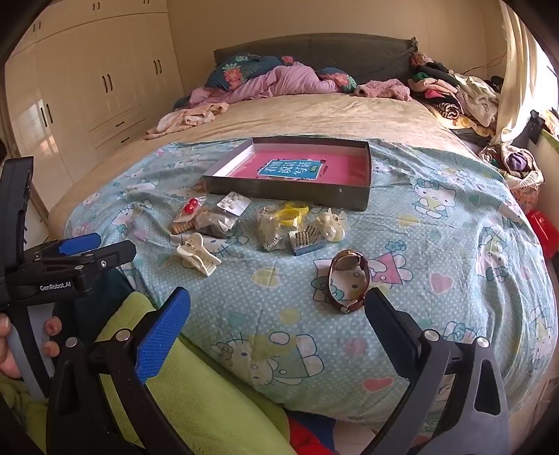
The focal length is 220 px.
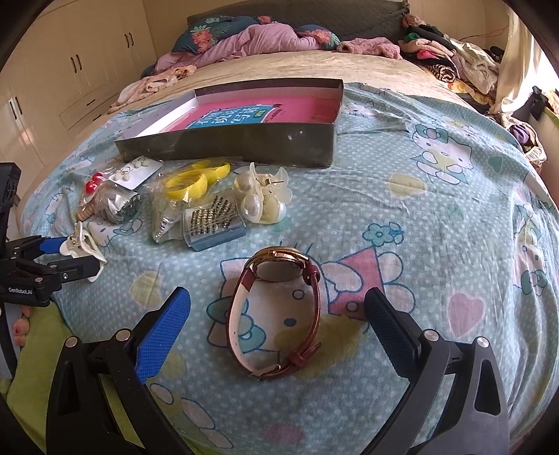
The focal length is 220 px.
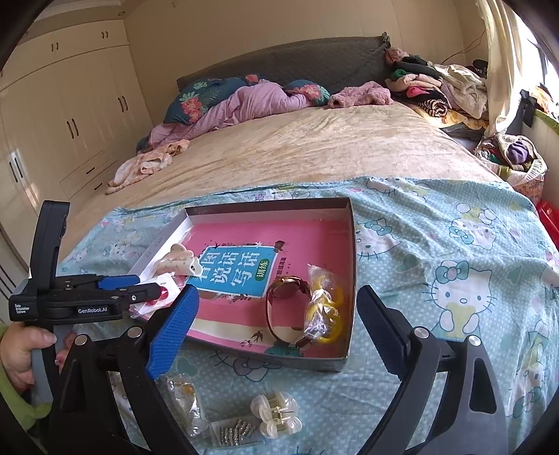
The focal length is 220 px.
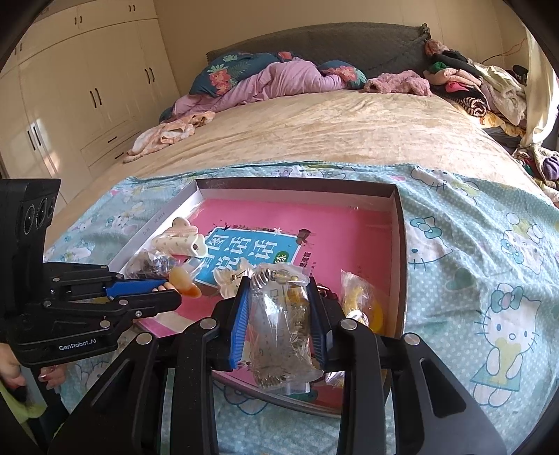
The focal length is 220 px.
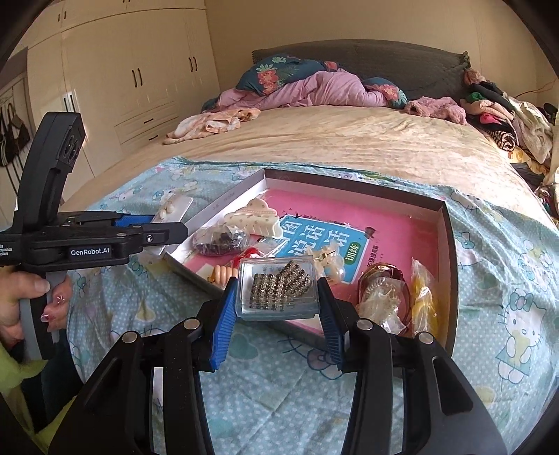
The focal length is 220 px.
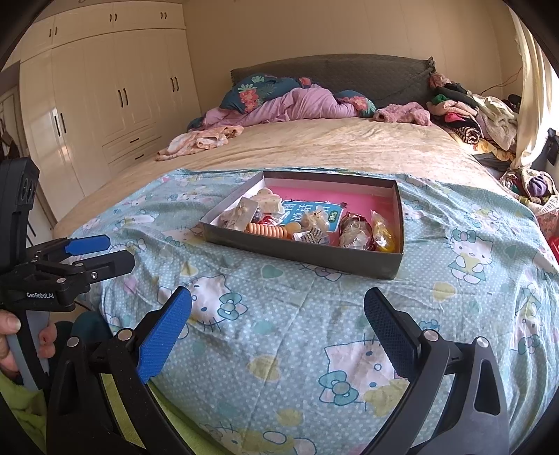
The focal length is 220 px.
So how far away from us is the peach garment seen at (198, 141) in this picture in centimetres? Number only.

103.8

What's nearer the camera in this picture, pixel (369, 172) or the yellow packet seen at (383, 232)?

yellow packet seen at (383, 232)

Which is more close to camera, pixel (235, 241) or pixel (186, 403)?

pixel (186, 403)

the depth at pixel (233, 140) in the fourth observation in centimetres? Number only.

57.4

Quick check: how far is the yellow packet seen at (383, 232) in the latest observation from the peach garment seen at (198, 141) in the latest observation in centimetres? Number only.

107.7

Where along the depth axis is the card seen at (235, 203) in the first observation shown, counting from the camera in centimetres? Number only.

32.8

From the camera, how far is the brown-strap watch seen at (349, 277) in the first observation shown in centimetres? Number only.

24.0

